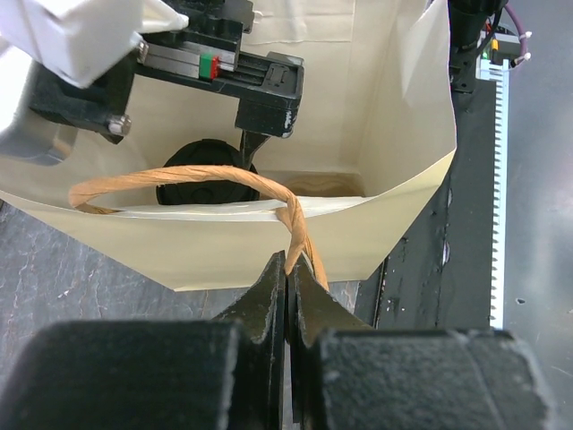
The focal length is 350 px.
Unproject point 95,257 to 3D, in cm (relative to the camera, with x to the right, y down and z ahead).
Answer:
(-22.8, 4.8, 40.4)

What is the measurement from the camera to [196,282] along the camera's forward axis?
0.341m

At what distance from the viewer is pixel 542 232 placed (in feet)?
1.315

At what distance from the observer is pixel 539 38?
0.513m

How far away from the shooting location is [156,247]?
0.220 metres

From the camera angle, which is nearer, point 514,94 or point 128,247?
point 128,247

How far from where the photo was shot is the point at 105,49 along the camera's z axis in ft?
0.265

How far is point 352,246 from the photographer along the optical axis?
0.254 m

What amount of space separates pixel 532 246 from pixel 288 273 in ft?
1.273

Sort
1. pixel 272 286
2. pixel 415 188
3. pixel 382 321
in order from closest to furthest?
1. pixel 272 286
2. pixel 415 188
3. pixel 382 321

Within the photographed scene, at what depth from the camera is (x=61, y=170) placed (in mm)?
209

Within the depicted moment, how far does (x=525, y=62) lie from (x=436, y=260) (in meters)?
0.338

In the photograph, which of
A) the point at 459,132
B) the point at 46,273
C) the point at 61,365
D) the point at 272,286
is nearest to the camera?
the point at 61,365

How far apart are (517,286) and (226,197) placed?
0.327m

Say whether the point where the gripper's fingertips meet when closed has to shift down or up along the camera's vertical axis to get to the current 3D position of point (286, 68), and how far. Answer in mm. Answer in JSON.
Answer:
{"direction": "up", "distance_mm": 81}

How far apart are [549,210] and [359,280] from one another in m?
0.244

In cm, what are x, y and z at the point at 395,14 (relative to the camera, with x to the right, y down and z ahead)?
(6.0, -11.6, 20.0)

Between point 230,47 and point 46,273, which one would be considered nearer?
point 230,47

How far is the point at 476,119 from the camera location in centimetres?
46.1

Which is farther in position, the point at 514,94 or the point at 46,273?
the point at 514,94

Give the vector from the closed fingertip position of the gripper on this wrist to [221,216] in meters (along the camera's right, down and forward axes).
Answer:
(-0.032, -0.019, 0.021)

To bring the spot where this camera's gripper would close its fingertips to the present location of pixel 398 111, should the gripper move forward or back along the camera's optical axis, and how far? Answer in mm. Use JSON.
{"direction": "forward", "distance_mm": 74}

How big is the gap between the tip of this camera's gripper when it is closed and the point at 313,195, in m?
0.243

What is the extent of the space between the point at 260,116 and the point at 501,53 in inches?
20.88

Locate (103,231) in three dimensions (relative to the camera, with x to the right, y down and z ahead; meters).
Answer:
(-0.100, 0.008, 0.186)

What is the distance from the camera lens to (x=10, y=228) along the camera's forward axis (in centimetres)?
41.9

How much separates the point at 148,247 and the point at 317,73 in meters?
0.166
